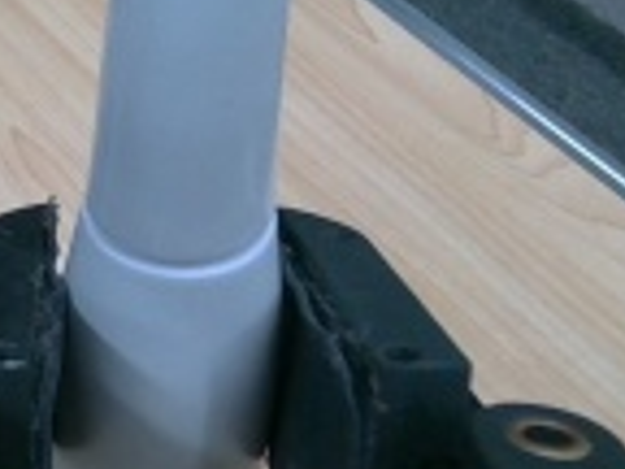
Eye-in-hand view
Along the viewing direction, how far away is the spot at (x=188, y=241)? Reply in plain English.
Roughly 3.2 inches.
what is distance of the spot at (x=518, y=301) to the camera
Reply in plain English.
15.5 inches.
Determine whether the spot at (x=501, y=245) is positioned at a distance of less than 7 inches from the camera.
No
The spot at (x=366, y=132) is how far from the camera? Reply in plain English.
About 16.6 inches from the camera.
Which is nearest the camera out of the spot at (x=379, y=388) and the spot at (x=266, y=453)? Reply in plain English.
The spot at (x=379, y=388) is closer to the camera.
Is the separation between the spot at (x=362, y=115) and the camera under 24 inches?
Yes
